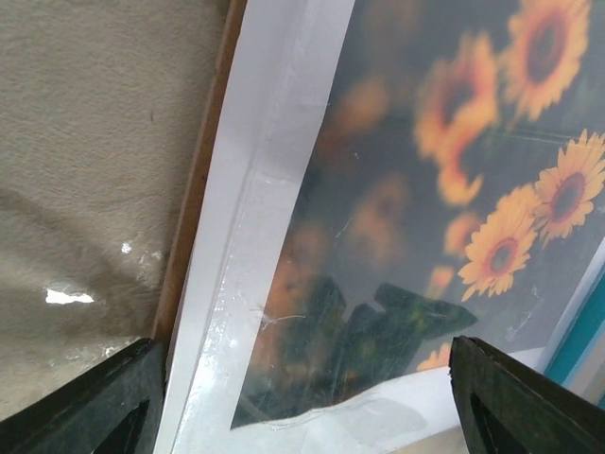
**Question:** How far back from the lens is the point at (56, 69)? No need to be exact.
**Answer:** 71 millimeters.

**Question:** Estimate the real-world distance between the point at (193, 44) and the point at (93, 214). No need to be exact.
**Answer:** 45 millimeters.

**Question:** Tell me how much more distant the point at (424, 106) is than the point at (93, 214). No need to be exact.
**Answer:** 36 millimeters.

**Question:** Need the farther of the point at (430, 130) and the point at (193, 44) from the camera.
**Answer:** The point at (430, 130).

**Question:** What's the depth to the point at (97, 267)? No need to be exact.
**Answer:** 90 millimeters.

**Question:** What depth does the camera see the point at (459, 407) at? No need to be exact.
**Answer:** 91 millimeters.

